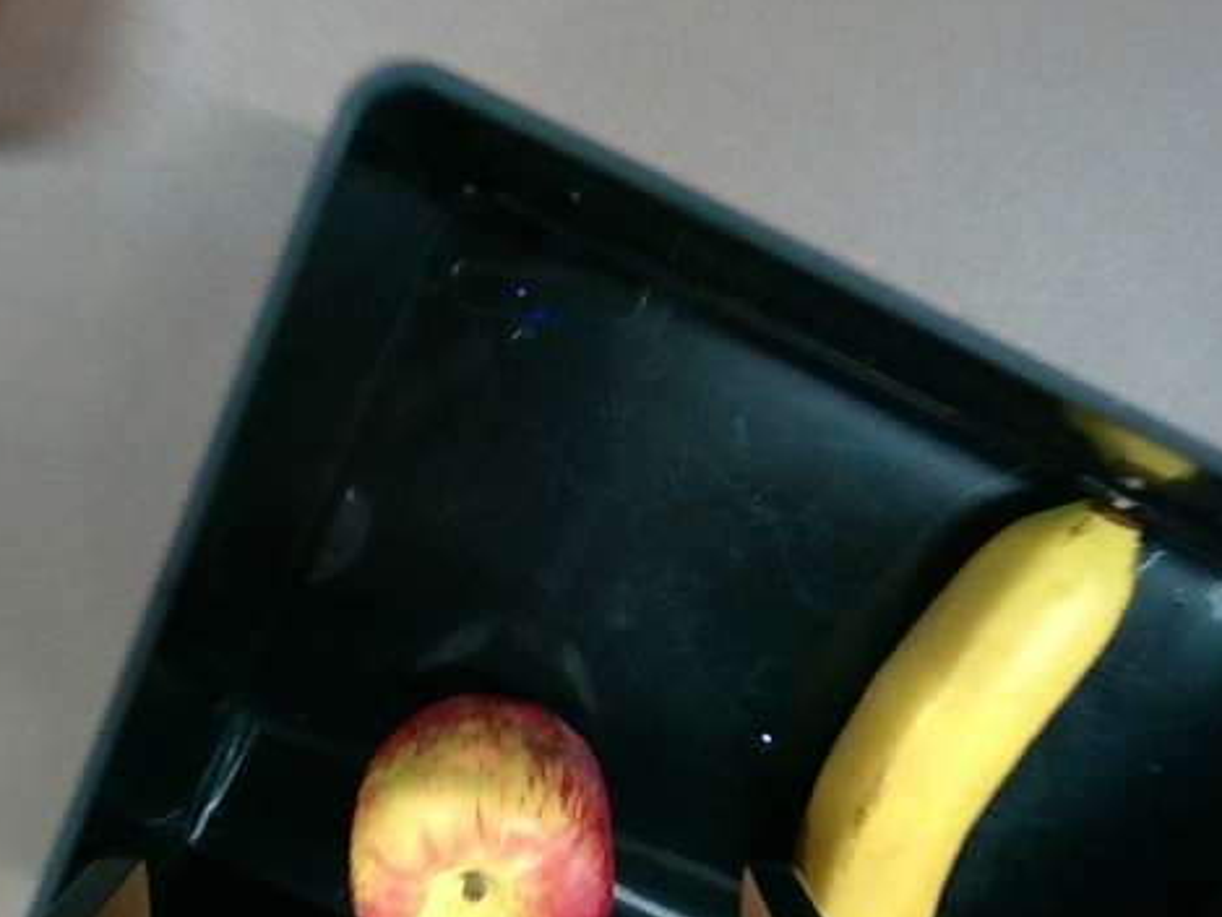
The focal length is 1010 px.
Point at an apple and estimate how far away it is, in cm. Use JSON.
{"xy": [480, 832], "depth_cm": 24.3}
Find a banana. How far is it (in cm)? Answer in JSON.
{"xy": [1017, 629], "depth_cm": 25.3}
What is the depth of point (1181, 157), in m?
0.256
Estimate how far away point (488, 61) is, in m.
0.261
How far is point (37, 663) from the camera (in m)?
0.313
